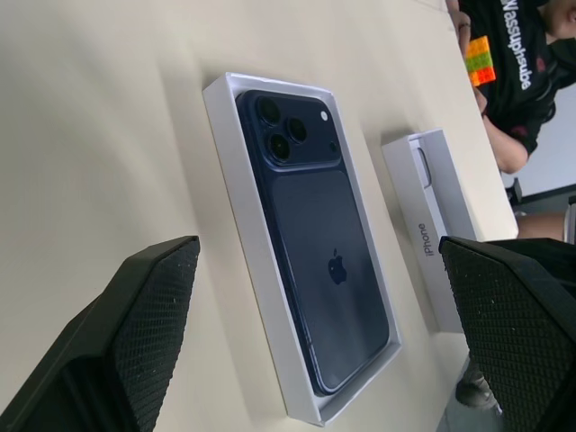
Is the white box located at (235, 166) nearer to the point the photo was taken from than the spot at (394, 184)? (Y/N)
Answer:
Y
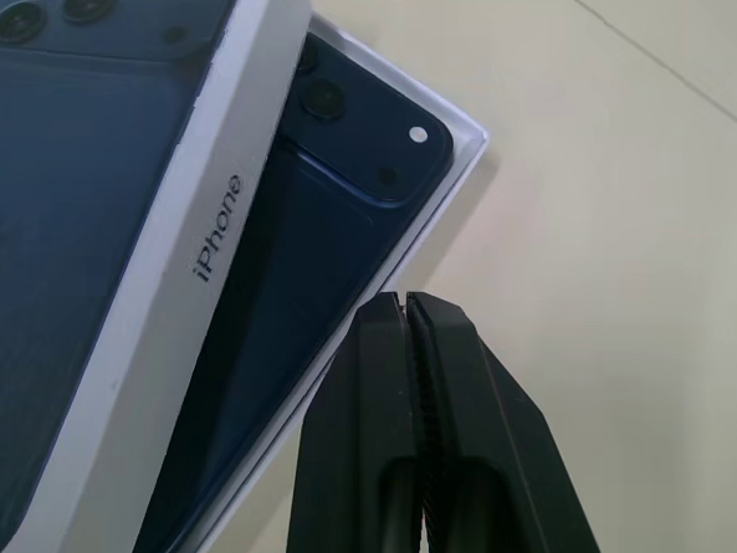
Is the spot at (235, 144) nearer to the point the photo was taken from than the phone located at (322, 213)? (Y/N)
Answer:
Y
